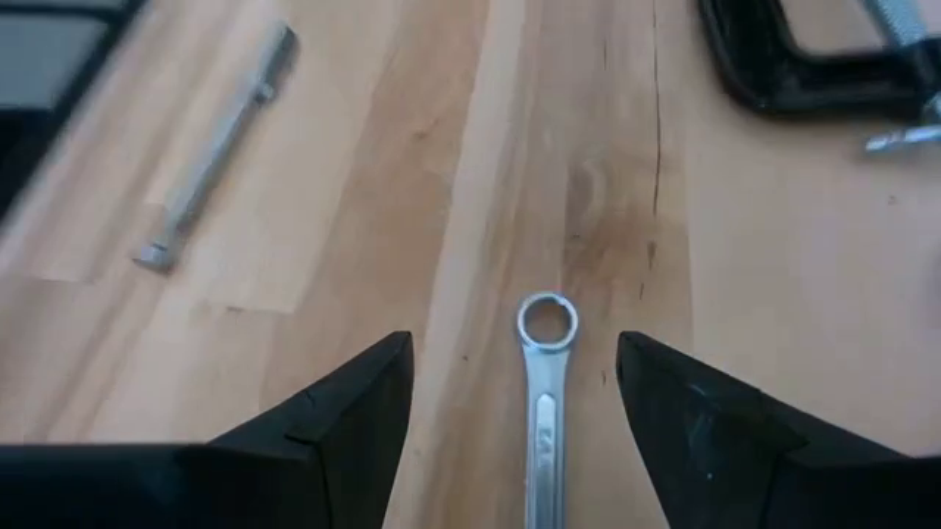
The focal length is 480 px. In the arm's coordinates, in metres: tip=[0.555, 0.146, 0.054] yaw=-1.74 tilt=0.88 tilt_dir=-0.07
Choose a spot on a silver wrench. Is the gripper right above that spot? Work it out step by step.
Silver wrench: pixel (543, 397)
Spot straight below the gripper: (523, 396)
Gap right in the image ≈ 0.006 m
Gap up in the image ≈ 0.000 m
Image right, in the arm's axes = (cos(yaw), sin(yaw)) = (cos(-1.74), sin(-1.74)) = (-0.168, -0.986)
Image up, in the arm's axes = (-sin(yaw), cos(yaw)) = (0.986, -0.168)
Move = gap right · image right + gap up · image up = 0.006 · (-0.168, -0.986) + 0.000 · (0.986, -0.168) = (-0.001, -0.006) m
New position = tip + move = (0.555, 0.146) + (-0.001, -0.006) = (0.554, 0.140) m
Distance to move = √((-0.001)² + (-0.006)²) = 0.006 m
Lined up (within 0.02 m)? 0.006 < 0.02, so yes
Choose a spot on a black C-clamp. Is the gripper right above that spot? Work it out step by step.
Black C-clamp: pixel (816, 60)
Spot straight below the gripper: (523, 396)
Gap right in the image ≈ 0.118 m
Gap up in the image ≈ 0.119 m
Image right, in the arm's axes = (cos(yaw), sin(yaw)) = (cos(-1.74), sin(-1.74)) = (-0.168, -0.986)
Image up, in the arm's axes = (-sin(yaw), cos(yaw)) = (0.986, -0.168)
Move = gap right · image right + gap up · image up = 0.118 · (-0.168, -0.986) + 0.119 · (0.986, -0.168) = (0.098, -0.136) m
New position = tip + move = (0.555, 0.146) + (0.098, -0.136) = (0.653, 0.010) m
Distance to move = √(0.098² + (-0.136)²) = 0.168 m
Lined up (within 0.02 m)? 0.168 ≥ 0.02, so no
